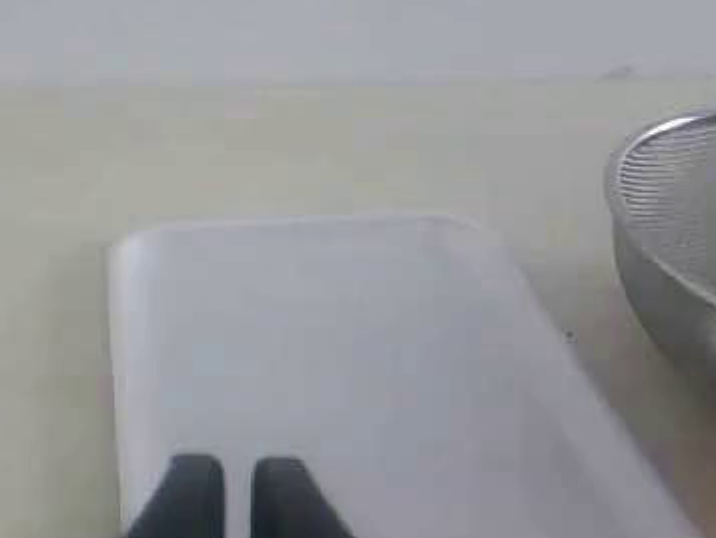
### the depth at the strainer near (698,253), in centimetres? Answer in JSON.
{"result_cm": 46.4}

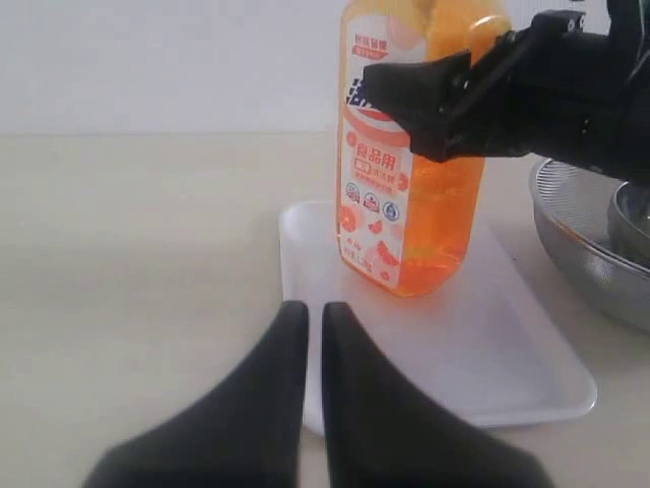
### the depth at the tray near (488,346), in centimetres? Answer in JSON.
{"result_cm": 35.9}

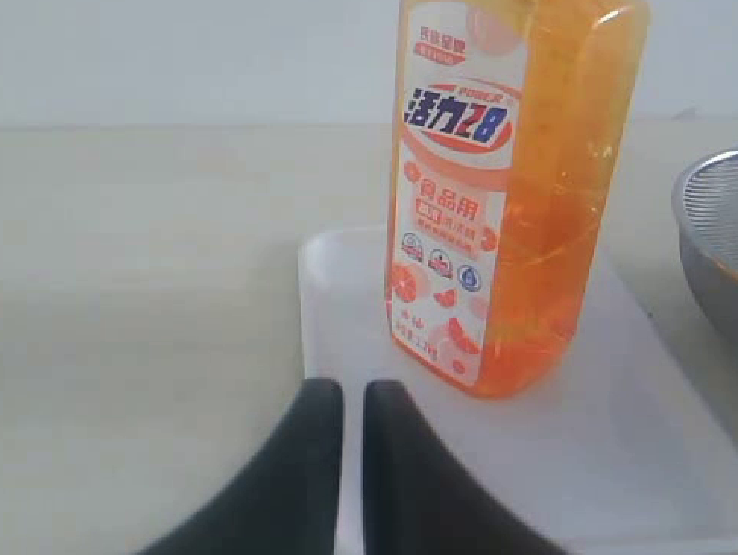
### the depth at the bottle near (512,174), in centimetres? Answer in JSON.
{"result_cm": 30.5}

